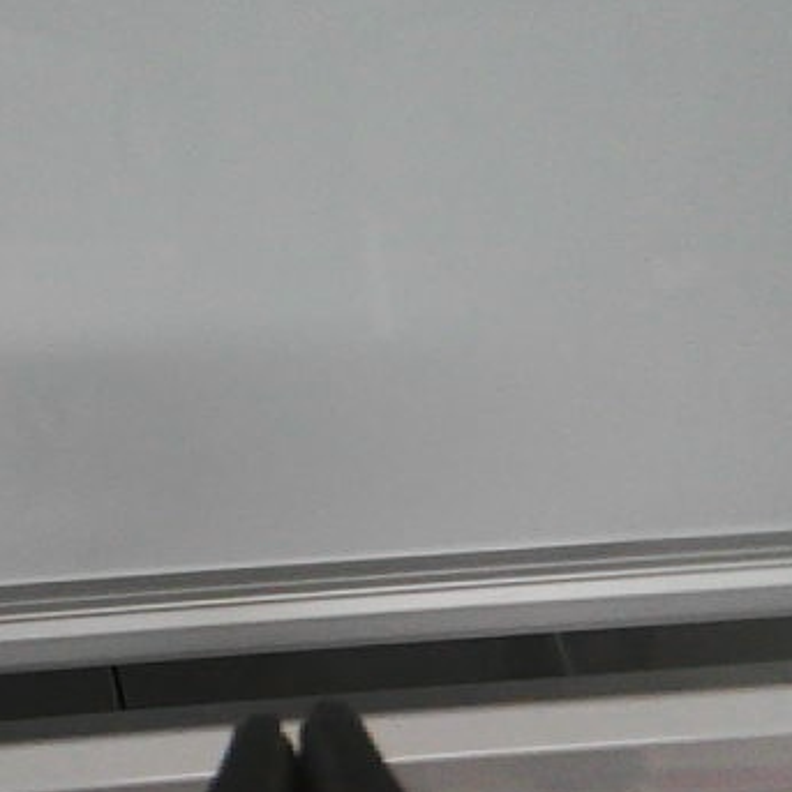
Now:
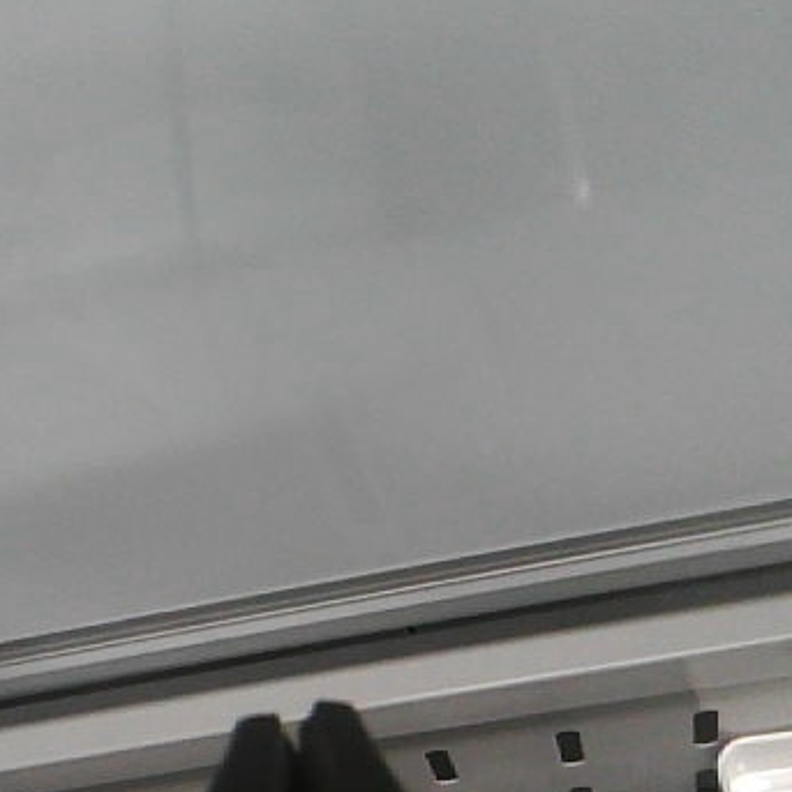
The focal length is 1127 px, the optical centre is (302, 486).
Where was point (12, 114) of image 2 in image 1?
out of view
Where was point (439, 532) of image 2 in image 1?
[159, 543]
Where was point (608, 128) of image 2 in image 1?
[407, 29]
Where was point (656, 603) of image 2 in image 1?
[409, 700]
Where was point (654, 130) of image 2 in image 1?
[458, 46]
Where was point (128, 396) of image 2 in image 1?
out of view
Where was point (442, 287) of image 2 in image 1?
[194, 194]
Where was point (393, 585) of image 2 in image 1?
[92, 606]
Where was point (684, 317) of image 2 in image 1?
[471, 303]
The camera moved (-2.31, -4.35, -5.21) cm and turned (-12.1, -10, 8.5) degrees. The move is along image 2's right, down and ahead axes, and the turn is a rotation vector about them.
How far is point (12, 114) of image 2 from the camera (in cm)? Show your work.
Match in image 1: out of view, so can't triangulate
Depth ≈ 19.4 cm
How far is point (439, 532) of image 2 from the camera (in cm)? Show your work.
Match in image 1: (159, 543)
Lens distortion: small
Corrected for the turn = (159, 543) rotated by (12.1, 10, -8.5) degrees = (348, 310)
Shift in y = 310 − 532 = -222 px
Pixels from centre = 310 − 486 = -176 px
Depth = (focal length × move down − pixels from centre × move ahead) / shift = (1127 × (-4.35) − (-176) × (-5.21)) / (-222) = (-4902.45 − 916.96) / (-222) = -5819.41 / (-222) = 26.2 cm
